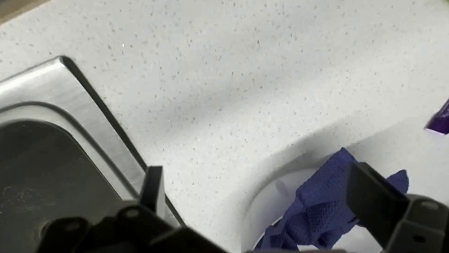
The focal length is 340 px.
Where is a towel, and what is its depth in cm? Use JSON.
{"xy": [320, 204], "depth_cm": 38.1}
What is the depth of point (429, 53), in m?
0.413
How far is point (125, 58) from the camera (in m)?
0.335
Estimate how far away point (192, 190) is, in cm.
45.5
